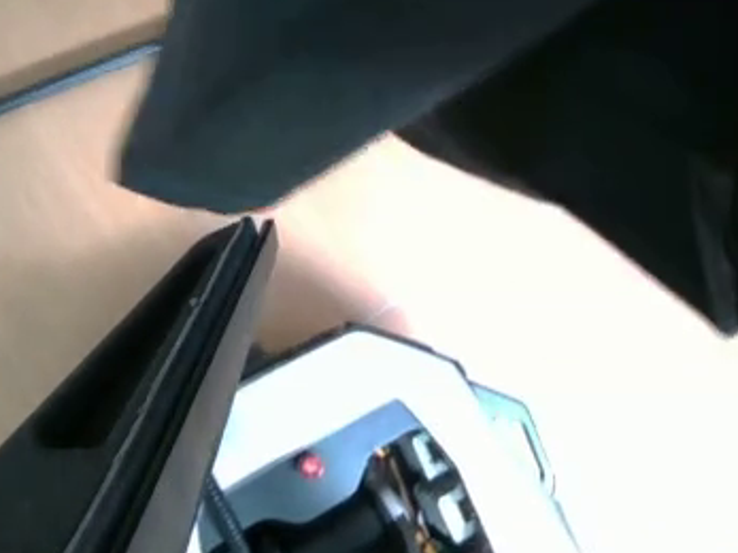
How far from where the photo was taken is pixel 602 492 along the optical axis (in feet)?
4.171

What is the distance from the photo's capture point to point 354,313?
1120 mm

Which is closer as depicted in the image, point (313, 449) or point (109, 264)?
point (313, 449)

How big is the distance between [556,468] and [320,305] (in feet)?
1.739

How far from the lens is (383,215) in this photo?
1143 millimetres

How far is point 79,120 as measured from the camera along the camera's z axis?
1005 millimetres

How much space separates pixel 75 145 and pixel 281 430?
493mm

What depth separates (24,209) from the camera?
0.983 meters

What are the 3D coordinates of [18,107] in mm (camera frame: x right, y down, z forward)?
(-452, -222, 978)

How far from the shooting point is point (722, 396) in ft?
4.526

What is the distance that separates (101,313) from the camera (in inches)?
39.71

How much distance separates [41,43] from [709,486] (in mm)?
1405

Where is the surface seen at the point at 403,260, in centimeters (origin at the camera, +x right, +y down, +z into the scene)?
(5.8, -2.8, 115.0)

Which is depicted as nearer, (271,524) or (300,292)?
(271,524)

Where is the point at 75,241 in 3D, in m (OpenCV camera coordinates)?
(-0.389, -0.048, 1.003)

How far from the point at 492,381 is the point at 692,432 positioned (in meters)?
0.488

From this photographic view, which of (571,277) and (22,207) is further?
(571,277)

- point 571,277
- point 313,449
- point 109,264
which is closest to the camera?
point 313,449

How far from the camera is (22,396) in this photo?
97.5cm

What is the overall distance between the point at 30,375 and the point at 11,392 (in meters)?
0.029

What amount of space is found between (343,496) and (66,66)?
26.64 inches

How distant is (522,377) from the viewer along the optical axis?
1.219 meters

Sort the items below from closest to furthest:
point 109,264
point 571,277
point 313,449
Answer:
1. point 313,449
2. point 109,264
3. point 571,277
